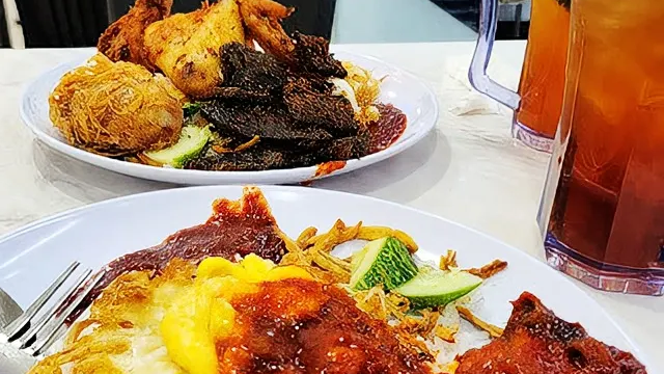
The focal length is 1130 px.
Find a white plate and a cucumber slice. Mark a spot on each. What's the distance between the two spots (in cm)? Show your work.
White plate: at (390, 92), depth ≈ 60.9 cm
Cucumber slice: at (439, 287), depth ≈ 42.2 cm
Offset in the image plane ≈ 9.5 cm
Depth offset = 60.9 - 42.2 = 18.7 cm
Straight-line distance = √(offset in the image plane² + depth offset²) = √(9.5² + 18.7²) = 21.0 cm
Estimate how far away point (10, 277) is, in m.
0.428
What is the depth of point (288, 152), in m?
0.533
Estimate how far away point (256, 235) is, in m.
0.453
